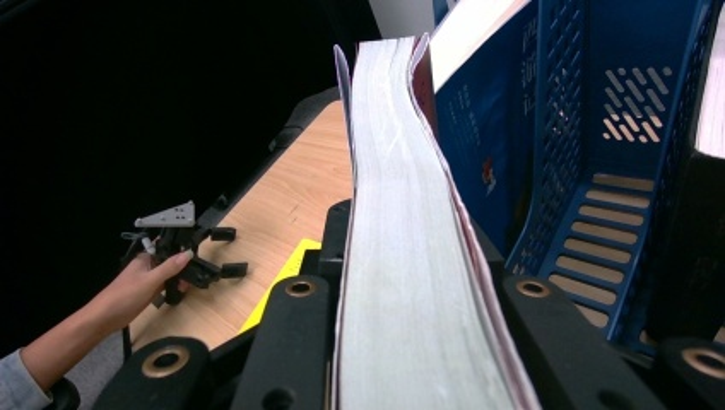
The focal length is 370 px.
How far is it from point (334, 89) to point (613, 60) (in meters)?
1.72

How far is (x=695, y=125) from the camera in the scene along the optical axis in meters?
0.18

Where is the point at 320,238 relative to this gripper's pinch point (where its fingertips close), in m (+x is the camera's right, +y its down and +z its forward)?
(-0.070, 0.044, 0.444)

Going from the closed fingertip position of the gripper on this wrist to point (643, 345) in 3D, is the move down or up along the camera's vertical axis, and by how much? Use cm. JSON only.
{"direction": "down", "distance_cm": 11.1}

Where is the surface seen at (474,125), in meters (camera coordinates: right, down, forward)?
(0.086, -0.060, 0.281)

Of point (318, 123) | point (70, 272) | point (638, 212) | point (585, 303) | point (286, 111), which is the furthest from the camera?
point (286, 111)

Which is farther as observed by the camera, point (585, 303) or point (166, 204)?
point (166, 204)

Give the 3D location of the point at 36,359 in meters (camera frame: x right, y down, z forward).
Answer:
(-0.393, 0.188, 0.447)

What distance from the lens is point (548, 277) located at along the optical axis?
0.38 metres

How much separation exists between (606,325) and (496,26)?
0.27 metres

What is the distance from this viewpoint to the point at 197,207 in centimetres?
167.8

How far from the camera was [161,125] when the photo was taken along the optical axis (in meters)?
1.42

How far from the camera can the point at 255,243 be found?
613 mm

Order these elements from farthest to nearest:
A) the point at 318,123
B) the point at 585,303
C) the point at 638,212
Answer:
the point at 318,123
the point at 638,212
the point at 585,303

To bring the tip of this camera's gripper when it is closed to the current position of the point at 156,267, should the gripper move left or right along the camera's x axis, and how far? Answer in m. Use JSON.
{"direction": "left", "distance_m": 0.296}

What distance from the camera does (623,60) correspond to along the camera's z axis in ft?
1.07

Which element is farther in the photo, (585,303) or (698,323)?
(585,303)

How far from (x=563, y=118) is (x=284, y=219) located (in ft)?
1.43

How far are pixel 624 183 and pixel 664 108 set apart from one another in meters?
0.10

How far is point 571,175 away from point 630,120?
73mm

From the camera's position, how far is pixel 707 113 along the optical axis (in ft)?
0.60

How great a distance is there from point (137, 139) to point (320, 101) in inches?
35.40

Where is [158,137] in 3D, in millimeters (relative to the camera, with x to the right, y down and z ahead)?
(-780, -259, 1418)

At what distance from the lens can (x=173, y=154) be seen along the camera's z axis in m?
1.49

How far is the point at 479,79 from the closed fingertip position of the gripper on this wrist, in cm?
19.7

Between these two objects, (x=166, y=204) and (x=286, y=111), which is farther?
(x=286, y=111)

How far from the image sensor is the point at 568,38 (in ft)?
0.97
